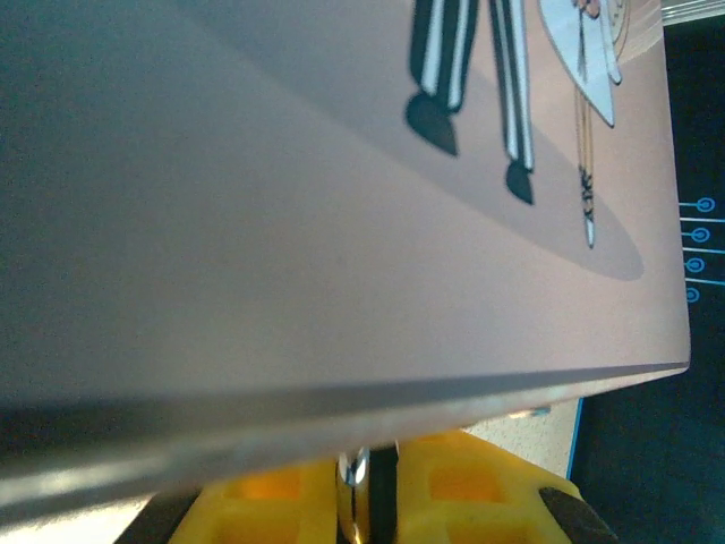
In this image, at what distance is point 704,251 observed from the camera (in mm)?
522

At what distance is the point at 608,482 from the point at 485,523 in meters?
0.641

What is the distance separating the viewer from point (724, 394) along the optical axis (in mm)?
501

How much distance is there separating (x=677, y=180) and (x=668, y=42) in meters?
0.181

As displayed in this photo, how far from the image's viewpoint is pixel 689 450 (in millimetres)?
517

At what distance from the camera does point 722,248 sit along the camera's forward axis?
511 mm

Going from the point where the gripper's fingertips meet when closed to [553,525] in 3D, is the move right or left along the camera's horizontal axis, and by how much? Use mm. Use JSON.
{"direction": "right", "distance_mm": 22}

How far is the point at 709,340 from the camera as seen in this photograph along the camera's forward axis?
20.18 inches

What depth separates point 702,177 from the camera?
528 millimetres

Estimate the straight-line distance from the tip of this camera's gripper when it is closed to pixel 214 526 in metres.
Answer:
0.043

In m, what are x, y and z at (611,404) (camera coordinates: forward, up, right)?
(0.573, -0.174, 0.326)

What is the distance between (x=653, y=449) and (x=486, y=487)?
612 millimetres

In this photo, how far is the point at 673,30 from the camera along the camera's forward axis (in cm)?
55.7

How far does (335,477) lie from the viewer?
0.063 meters

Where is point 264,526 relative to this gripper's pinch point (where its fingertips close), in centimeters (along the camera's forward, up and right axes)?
(-3.5, 0.1, -1.4)

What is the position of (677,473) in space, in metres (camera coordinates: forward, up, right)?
(0.522, -0.241, 0.378)

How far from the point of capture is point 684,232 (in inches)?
21.07

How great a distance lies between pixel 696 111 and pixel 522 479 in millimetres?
652

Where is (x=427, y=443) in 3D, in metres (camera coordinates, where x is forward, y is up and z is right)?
(0.073, -0.029, 0.011)

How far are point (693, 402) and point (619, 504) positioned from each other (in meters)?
0.162

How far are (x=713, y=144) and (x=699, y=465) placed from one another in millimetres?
380
